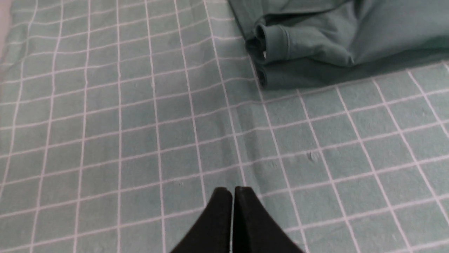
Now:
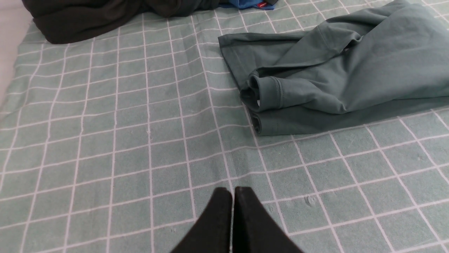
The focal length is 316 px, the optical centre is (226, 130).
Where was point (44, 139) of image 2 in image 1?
[49, 92]
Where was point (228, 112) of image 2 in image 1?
[233, 64]
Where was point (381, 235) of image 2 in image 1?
[379, 189]
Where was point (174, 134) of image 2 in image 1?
[179, 88]
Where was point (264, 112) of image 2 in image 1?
[270, 64]
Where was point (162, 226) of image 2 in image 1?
[170, 181]
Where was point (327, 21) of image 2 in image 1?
out of view
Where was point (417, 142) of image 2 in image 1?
[423, 96]
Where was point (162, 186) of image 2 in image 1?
[169, 141]
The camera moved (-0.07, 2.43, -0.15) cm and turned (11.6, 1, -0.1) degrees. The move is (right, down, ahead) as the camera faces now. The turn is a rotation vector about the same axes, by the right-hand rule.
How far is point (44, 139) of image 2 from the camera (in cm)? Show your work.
Same point in image 1: (49, 92)
Lens distortion: small
With the camera's turn undone = (49, 92) rotated by (-11.6, -1, 0.1) degrees = (42, 156)
Shift in y = 156 - 139 = 17 px
Pixels from centre = 156 - 130 = 26 px
Depth = (focal length × move down - pixels from centre × move ahead) / shift = (316 × 2.43 - 26 × (-0.15)) / 17 = (767.88 - (-3.9)) / 17 = 771.78 / 17 = 45.4 cm
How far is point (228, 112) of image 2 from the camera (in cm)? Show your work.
Same point in image 1: (233, 64)
Lens distortion: small
With the camera's turn undone = (233, 64) rotated by (-11.6, -1, 0.1) degrees = (227, 129)
Shift in y = 129 - 112 = 17 px
Pixels from centre = 129 - 130 = -1 px
Depth = (focal length × move down - pixels from centre × move ahead) / shift = (316 × 2.43 - (-1) × (-0.15)) / 17 = (767.88 - 0.15) / 17 = 767.73 / 17 = 45.2 cm
